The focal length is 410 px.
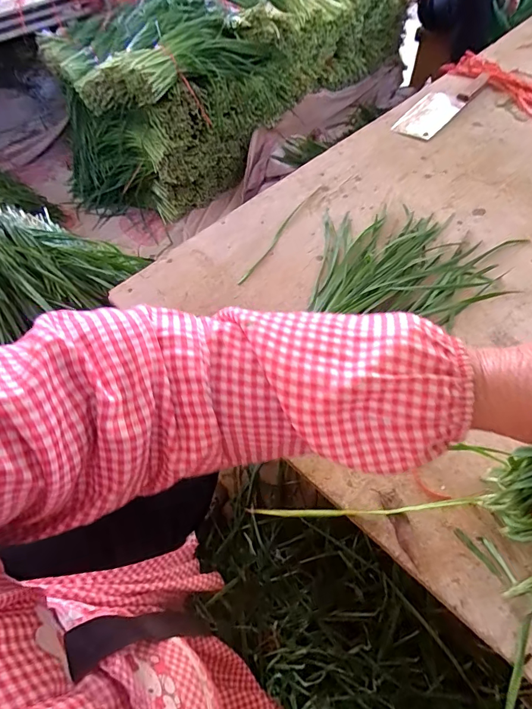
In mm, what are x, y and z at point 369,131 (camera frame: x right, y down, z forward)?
(210, -450, 822)

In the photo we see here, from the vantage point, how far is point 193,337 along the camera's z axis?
22.5 cm

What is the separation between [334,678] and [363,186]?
0.769m

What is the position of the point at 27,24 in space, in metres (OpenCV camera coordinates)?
(-0.789, -1.090, 1.344)

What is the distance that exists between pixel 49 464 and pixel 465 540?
374mm

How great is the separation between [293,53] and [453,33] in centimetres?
52.5

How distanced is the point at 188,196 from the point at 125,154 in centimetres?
21.8

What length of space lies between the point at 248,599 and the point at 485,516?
39.8 cm

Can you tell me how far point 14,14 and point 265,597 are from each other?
1.791m

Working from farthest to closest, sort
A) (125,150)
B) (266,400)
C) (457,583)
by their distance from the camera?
(125,150) → (457,583) → (266,400)

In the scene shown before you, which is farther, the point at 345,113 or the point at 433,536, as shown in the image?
the point at 345,113

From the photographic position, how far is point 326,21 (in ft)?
3.967

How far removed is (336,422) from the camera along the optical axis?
19.7 cm

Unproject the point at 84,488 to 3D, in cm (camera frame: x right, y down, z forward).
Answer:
(-10.1, 7.5, 22.6)

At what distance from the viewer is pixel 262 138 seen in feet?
4.365

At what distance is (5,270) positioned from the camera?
0.661 m

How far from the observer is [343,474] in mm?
434

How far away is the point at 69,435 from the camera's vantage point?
0.192 meters

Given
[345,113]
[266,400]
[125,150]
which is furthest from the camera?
[345,113]

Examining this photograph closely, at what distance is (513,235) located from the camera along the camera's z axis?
24.72 inches

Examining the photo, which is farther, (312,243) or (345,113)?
(345,113)

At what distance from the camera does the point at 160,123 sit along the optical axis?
3.673 feet

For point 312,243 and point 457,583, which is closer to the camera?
point 457,583
